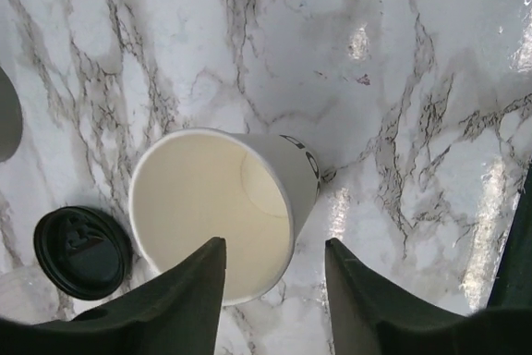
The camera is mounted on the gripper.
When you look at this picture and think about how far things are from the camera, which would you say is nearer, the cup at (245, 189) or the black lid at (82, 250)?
The cup.

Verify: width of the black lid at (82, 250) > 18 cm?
No.

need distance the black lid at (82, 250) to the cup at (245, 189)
181 mm.

